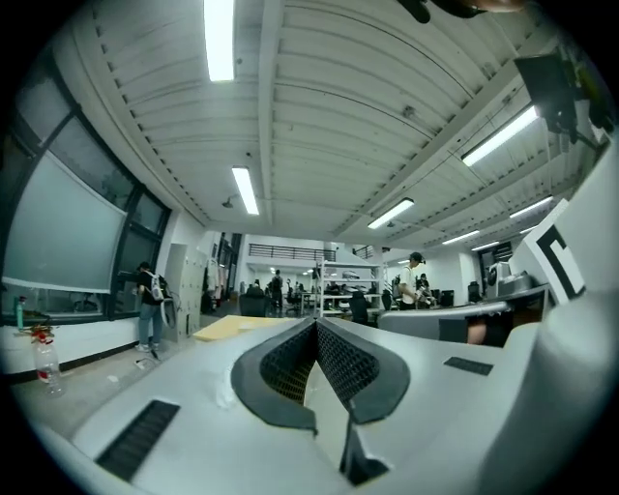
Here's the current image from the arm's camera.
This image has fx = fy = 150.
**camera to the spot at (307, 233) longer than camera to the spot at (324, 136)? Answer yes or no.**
yes

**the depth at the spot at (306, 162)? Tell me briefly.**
Looks like 1.82 m.

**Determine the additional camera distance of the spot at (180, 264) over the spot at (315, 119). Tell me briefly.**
Approximately 0.88 m.

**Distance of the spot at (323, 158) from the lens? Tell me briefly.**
Around 1.72 m.

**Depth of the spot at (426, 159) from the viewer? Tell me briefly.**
The spot at (426, 159) sits about 1.36 m away.

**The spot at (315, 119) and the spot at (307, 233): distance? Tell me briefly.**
About 2.99 m.

